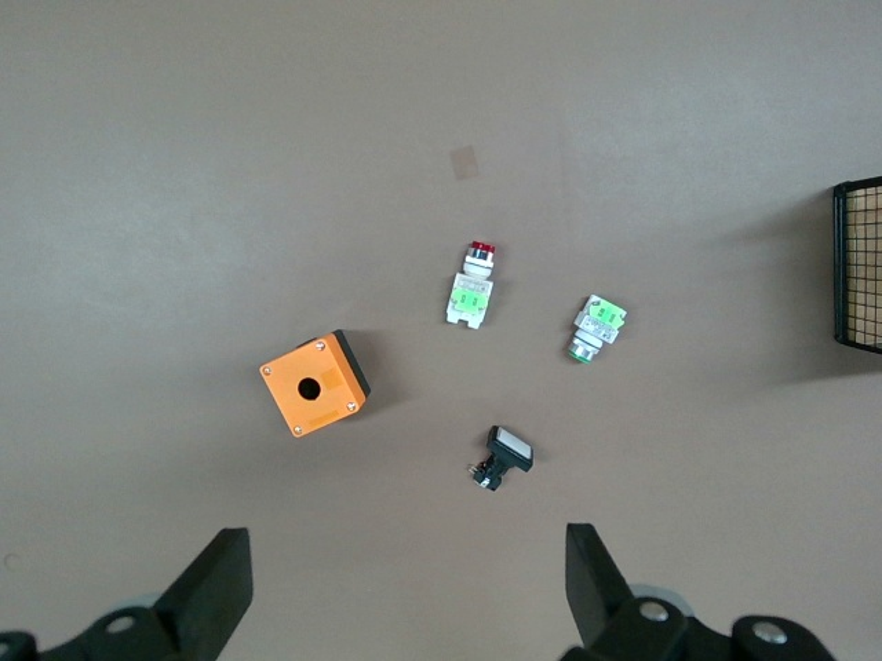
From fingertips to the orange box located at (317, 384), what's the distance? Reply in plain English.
Right now, the orange box is 373 mm from the gripper tips.
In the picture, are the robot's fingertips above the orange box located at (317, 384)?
No.
